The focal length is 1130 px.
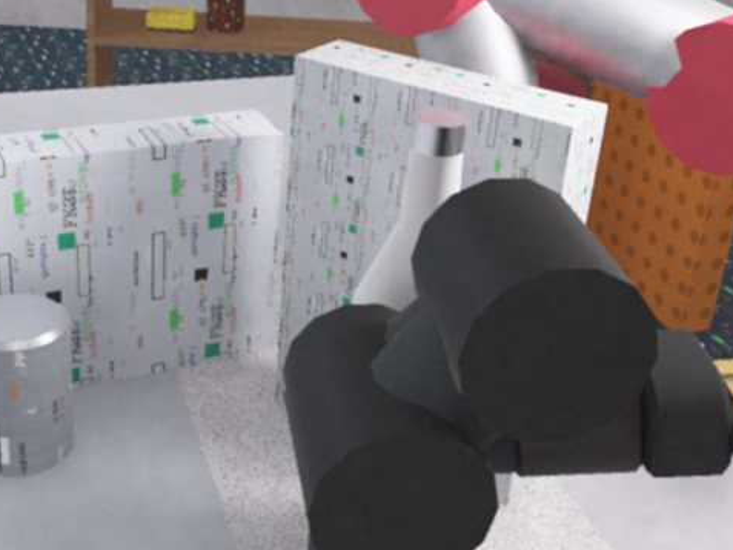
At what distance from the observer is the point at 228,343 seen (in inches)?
36.73

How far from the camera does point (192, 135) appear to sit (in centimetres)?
84.4

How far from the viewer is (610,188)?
2.448m

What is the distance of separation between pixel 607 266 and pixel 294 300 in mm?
407

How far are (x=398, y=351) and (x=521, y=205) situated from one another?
8.4 centimetres

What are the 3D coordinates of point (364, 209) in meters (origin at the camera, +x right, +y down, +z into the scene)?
(-0.001, -0.045, 0.775)

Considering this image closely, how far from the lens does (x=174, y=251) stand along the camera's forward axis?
869mm

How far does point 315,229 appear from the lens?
805 millimetres

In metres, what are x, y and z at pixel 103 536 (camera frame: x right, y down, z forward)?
(-0.172, 0.172, 0.736)

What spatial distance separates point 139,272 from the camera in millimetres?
862

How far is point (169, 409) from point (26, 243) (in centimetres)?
17.1

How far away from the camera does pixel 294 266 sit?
82.8cm

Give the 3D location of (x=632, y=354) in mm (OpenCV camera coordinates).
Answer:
(109, 32, 473)

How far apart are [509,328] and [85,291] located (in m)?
0.475

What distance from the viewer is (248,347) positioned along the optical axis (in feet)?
3.100

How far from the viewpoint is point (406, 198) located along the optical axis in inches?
24.77
